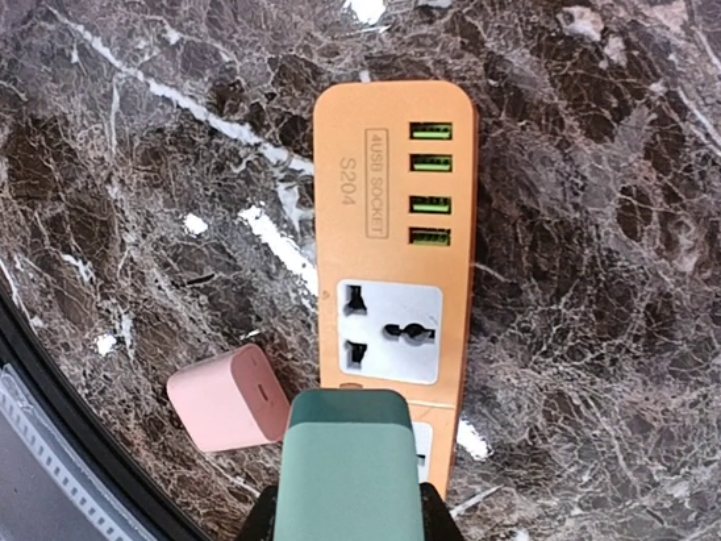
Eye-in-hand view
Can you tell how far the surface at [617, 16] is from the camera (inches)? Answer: roughly 4.9 inches
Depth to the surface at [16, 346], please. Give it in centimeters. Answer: roughly 26.4 centimeters
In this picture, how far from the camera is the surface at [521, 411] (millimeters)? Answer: roughly 170 millimeters
